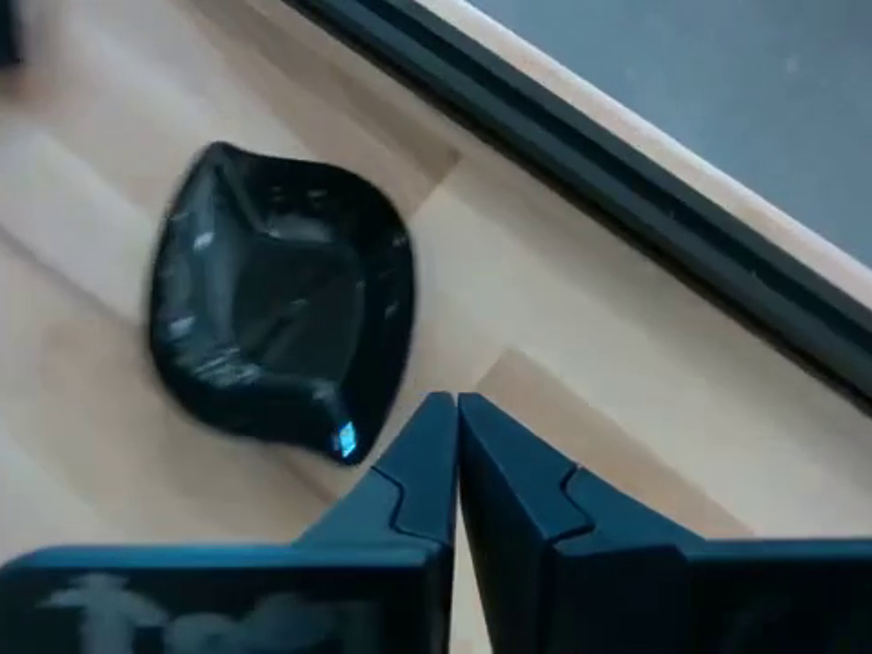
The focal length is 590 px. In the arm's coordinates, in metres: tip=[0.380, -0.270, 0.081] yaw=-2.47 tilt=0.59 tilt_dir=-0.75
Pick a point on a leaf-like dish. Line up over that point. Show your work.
Leaf-like dish: pixel (369, 427)
Going straight down, the gripper lands at: (469, 437)
Offset right in the picture ≈ -0.029 m
Offset up in the picture ≈ 0.002 m
Picture right, in the arm's axes = (cos(yaw), sin(yaw)) = (cos(-2.47), sin(-2.47)) = (-0.783, -0.622)
Picture up, in the arm's axes = (-sin(yaw), cos(yaw)) = (0.622, -0.783)
Move = offset right × picture right + offset up × picture up = -0.029 × (-0.783, -0.622) + 0.002 × (0.622, -0.783) = (0.024, 0.016) m
New position = tip + move = (0.380, -0.270) + (0.024, 0.016) = (0.404, -0.254) m
Distance to move = √(0.024² + 0.016²) = 0.029 m
Lined up already (within 0.02 m)? 0.029 ≥ 0.02, so no
